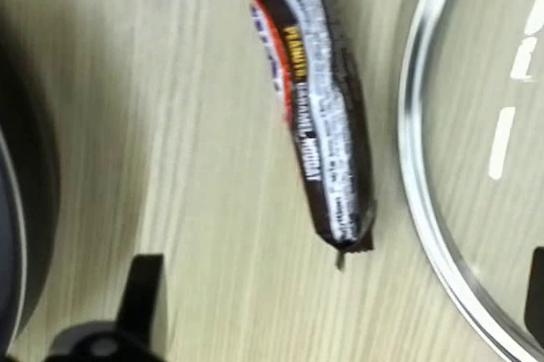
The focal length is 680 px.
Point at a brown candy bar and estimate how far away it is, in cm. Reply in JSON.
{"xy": [316, 84], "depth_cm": 25.3}
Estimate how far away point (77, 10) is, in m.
0.296
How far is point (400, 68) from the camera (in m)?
0.268
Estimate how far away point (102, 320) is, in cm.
35.0
